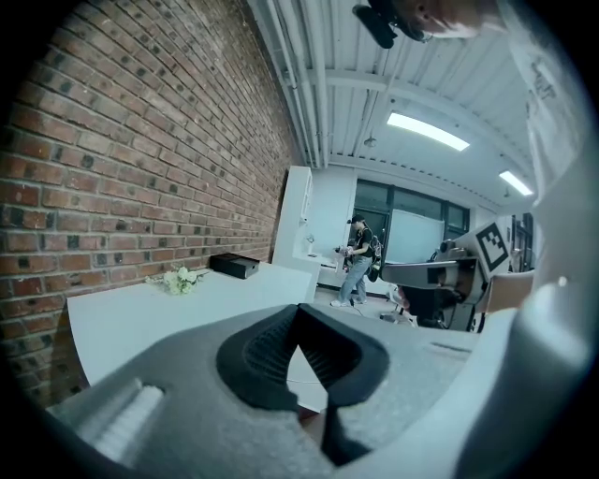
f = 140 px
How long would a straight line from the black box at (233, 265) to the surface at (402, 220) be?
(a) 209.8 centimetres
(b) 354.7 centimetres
b
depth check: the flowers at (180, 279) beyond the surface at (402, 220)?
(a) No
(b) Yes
a
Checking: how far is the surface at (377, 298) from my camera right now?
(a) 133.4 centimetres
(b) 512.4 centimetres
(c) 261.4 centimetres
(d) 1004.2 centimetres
c
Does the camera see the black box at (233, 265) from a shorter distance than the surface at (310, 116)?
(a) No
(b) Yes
b
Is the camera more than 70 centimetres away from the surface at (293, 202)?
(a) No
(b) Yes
b
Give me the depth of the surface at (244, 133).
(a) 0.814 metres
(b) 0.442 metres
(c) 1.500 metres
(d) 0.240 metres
a
